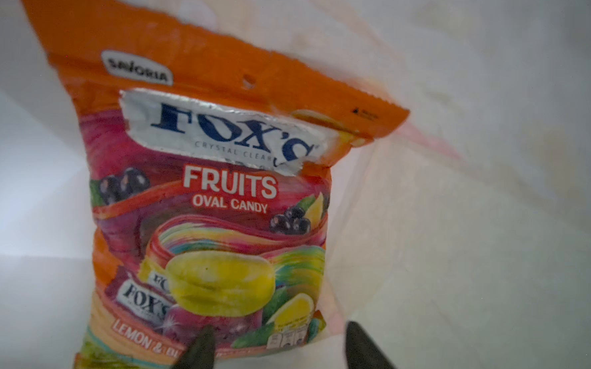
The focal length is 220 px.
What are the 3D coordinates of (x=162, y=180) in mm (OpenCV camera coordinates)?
(-56, -1, 91)

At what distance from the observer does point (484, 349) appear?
0.20 metres

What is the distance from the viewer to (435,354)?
0.568 feet

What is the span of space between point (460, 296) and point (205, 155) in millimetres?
257

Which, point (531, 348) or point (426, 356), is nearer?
point (426, 356)

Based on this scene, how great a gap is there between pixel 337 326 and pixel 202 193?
0.429ft

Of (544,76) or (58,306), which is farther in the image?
(544,76)

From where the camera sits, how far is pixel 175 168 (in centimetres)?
9.2

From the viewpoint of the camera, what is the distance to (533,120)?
273 millimetres

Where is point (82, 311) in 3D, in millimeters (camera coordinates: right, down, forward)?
(-118, 65, 109)

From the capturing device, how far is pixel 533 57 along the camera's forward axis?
257 mm

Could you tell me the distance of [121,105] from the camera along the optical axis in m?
0.08

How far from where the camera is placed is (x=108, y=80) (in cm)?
7.7

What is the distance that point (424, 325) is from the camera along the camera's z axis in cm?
18.5

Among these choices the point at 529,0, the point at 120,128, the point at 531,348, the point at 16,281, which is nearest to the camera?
the point at 120,128

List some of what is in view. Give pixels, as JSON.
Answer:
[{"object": "orange-red fruit-print snack packet", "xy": [210, 199]}]

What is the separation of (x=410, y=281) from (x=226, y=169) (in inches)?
7.62
